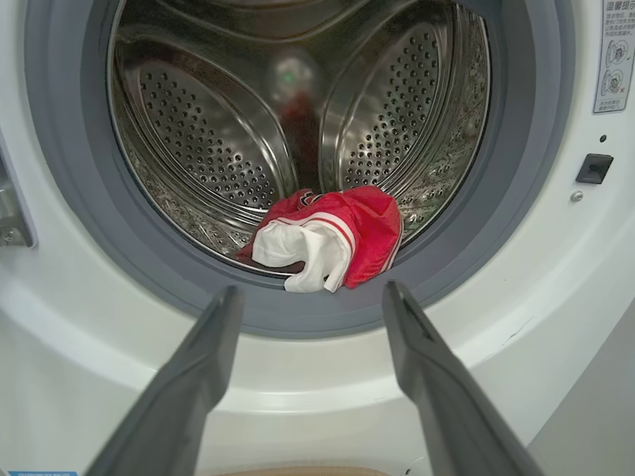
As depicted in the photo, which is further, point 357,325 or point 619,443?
point 619,443

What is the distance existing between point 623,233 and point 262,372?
1.042 ft

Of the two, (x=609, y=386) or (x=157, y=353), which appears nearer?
(x=157, y=353)

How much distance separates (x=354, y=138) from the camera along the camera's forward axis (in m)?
0.586

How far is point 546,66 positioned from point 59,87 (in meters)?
0.282

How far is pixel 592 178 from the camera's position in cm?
26.1

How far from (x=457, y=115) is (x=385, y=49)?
148 mm

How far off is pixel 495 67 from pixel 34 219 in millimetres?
337

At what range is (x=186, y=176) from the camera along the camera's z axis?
592 millimetres

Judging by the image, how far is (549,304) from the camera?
0.999 ft

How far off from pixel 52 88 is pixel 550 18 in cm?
28.2

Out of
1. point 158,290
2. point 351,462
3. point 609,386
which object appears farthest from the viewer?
point 609,386

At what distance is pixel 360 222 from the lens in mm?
326

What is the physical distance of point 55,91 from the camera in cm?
18.9

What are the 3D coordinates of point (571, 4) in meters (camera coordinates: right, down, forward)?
(0.148, -0.137, 0.198)

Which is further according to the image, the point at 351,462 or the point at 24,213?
the point at 351,462

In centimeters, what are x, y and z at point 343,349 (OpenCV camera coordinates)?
(2.2, 10.0, 32.7)

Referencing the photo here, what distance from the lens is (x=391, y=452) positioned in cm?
39.8

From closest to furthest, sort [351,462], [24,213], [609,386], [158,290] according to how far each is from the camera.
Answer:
1. [24,213]
2. [158,290]
3. [351,462]
4. [609,386]

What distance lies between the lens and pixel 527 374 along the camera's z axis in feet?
1.144

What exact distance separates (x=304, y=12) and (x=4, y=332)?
465mm

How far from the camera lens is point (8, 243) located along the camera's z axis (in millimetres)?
228

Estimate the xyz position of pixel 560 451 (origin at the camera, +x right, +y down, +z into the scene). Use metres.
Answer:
(0.377, 0.333, 0.549)
